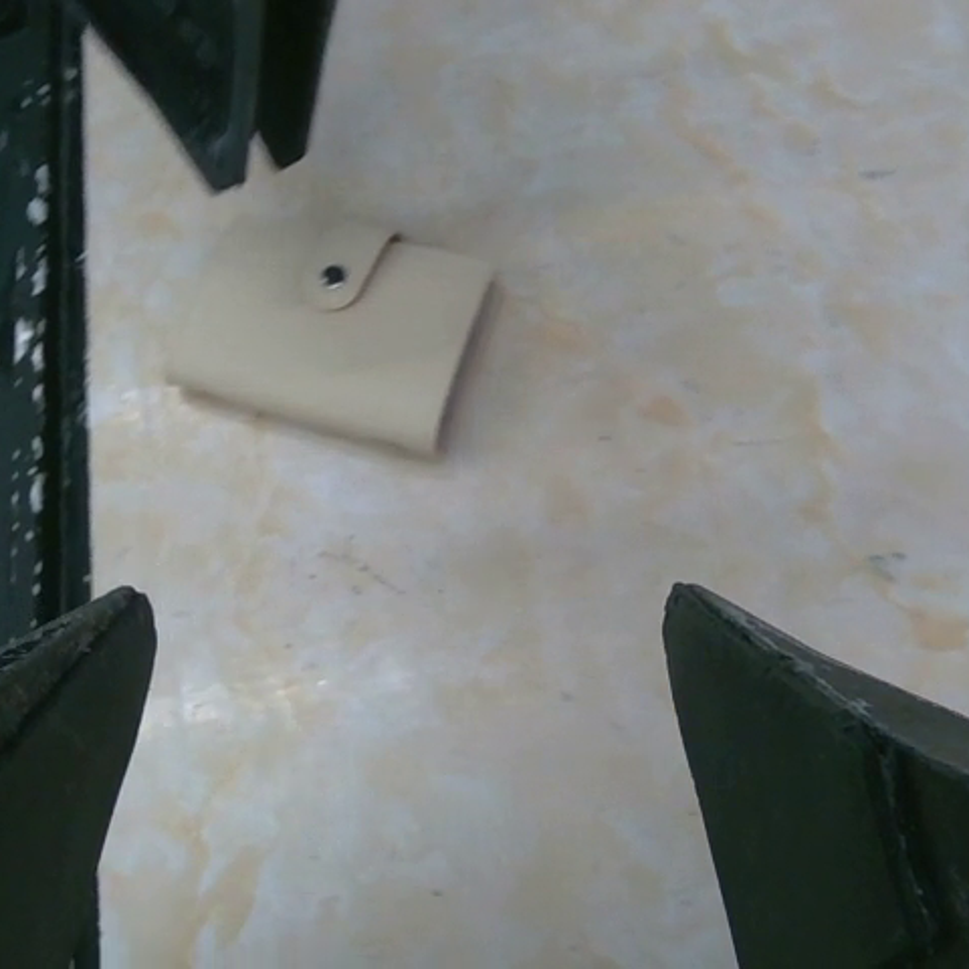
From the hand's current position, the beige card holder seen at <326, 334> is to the left.
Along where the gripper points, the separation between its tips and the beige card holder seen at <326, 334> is 16.6 cm.
